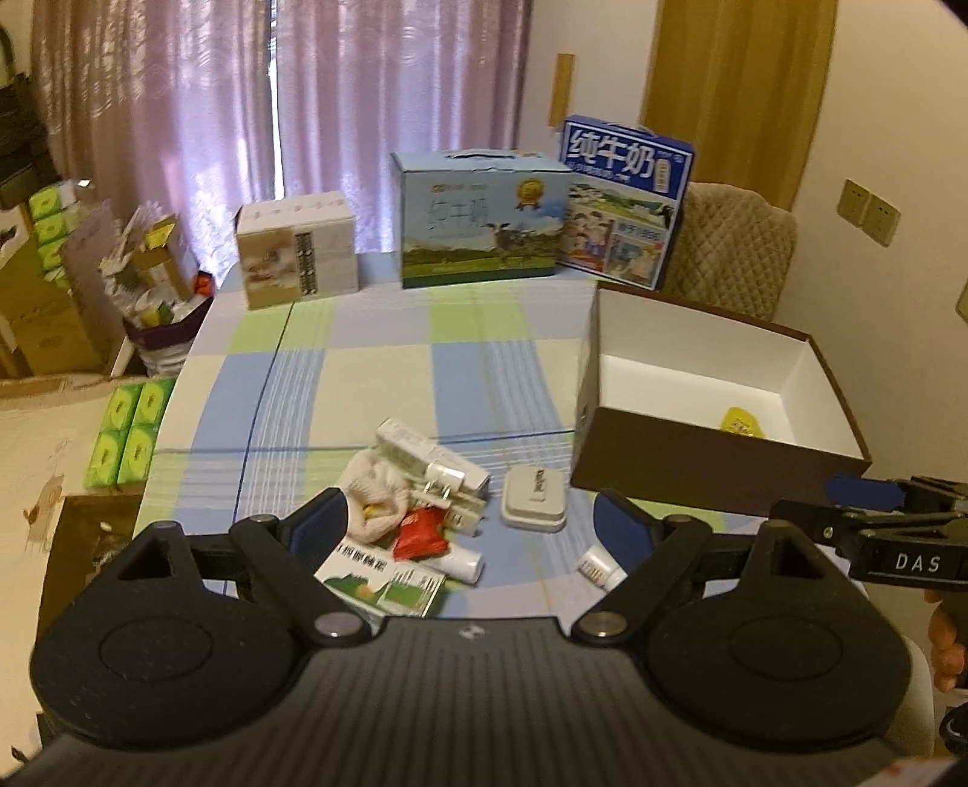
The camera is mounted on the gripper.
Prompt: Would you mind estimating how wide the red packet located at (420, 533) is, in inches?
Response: Probably around 1.6 in.

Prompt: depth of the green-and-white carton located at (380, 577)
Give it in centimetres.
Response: It's about 33.9 cm away.

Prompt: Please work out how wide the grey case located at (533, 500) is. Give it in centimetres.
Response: Somewhere near 6.2 cm.

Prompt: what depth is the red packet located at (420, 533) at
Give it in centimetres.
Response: Around 36.4 cm.

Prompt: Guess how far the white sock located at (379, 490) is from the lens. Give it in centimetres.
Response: It's 37.0 cm away.

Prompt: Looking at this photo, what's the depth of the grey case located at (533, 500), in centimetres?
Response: I'd estimate 41.3 cm.

